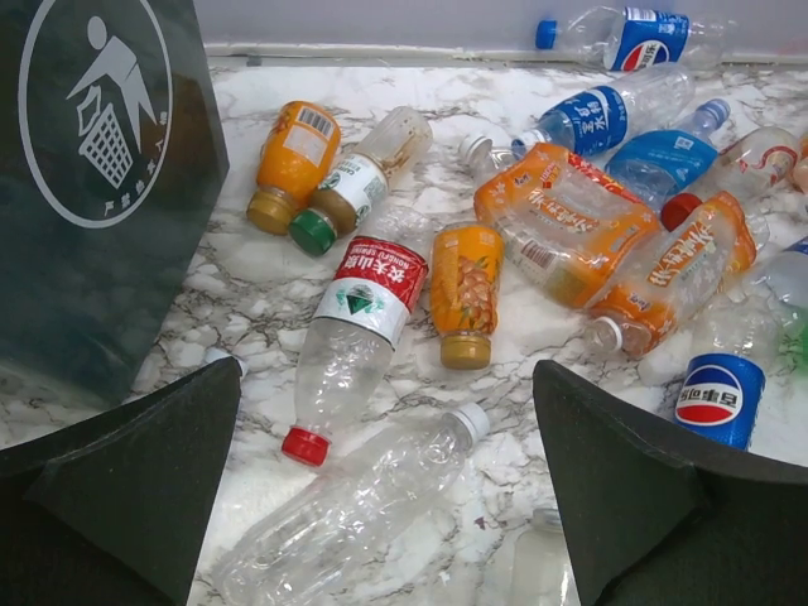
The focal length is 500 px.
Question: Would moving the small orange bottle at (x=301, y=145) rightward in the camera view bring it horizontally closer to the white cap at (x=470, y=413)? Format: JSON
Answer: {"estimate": "yes"}

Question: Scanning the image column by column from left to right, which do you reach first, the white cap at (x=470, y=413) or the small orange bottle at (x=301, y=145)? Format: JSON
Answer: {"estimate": "the small orange bottle"}

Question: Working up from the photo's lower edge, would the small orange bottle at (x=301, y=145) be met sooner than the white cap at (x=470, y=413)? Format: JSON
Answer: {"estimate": "no"}

